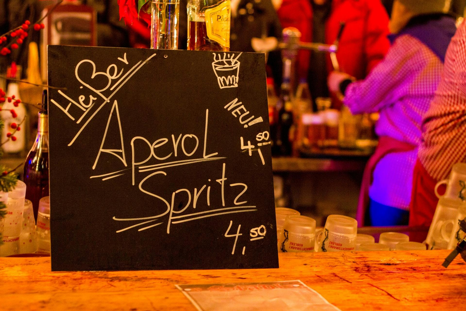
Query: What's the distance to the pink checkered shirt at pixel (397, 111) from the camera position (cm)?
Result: About 226 cm from the camera.
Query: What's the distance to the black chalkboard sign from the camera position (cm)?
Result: About 117 cm from the camera.
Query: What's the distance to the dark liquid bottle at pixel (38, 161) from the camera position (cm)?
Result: About 135 cm from the camera.
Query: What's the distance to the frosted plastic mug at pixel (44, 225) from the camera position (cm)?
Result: About 125 cm from the camera.
